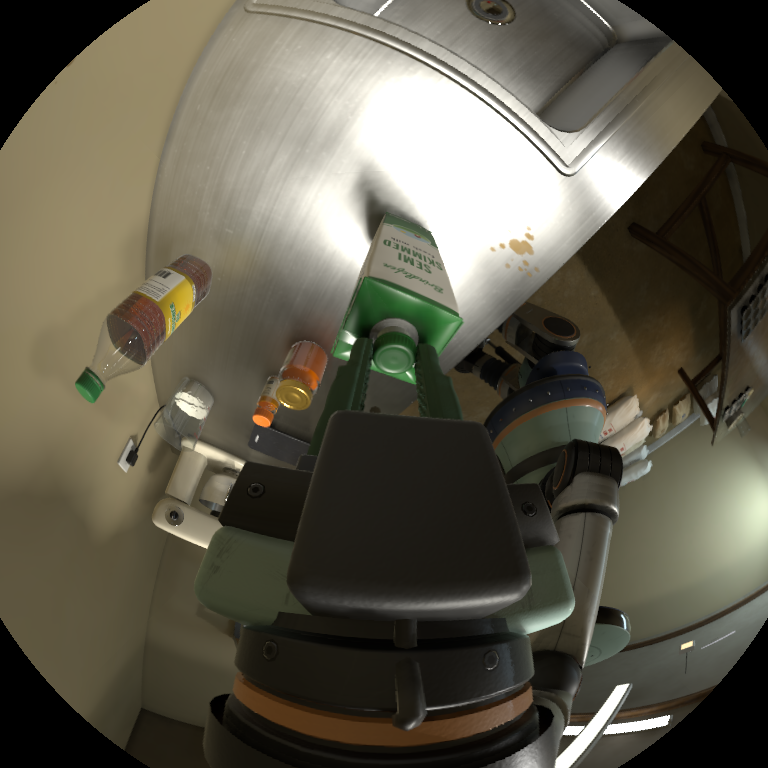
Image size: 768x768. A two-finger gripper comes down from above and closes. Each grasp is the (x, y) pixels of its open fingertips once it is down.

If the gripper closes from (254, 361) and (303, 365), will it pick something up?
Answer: No

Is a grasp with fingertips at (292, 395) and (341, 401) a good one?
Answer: No

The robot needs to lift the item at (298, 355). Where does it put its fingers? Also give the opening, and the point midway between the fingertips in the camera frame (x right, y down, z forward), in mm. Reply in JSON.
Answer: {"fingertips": [[275, 381], [324, 385]], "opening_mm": 88, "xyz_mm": [-139, -1, 429]}

